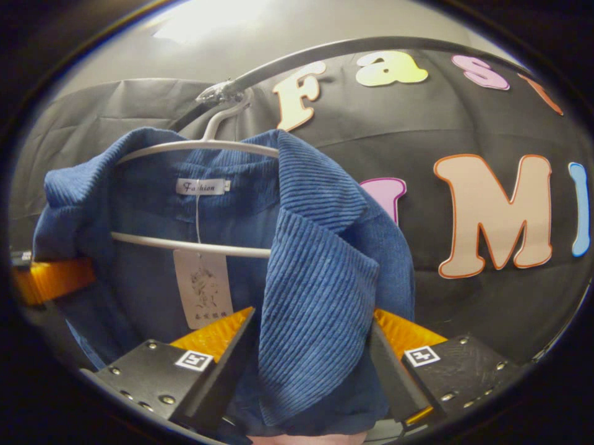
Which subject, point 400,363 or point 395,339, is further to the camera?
point 395,339

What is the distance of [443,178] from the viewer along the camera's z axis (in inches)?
12.90

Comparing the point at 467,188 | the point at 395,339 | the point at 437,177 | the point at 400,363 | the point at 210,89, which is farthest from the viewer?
the point at 437,177

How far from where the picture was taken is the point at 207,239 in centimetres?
15.0

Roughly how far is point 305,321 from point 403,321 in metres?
0.06

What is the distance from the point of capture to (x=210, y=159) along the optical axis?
0.16 m

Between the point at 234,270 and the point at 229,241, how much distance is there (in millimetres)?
27

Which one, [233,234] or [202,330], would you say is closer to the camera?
[202,330]

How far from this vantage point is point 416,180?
386mm

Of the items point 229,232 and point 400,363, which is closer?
point 400,363

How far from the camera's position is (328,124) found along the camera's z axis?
1.746ft

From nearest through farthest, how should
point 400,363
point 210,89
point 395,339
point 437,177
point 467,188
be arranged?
1. point 400,363
2. point 395,339
3. point 210,89
4. point 467,188
5. point 437,177

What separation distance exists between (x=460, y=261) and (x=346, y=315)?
40.7 centimetres

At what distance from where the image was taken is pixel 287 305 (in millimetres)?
103

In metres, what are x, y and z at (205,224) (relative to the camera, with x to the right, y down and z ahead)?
(-0.076, 0.002, 0.152)

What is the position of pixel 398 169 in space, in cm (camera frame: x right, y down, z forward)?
(24.0, -14.6, 41.4)

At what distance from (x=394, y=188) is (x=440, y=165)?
133 millimetres

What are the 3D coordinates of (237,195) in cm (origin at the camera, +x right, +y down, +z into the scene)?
(-5.0, -2.6, 16.0)

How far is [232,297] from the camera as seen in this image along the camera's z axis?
15.2 centimetres

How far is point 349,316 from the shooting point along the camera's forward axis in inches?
3.99

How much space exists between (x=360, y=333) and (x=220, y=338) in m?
0.08

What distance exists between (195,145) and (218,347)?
16.6 cm

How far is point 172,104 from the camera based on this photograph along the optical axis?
58.0 centimetres
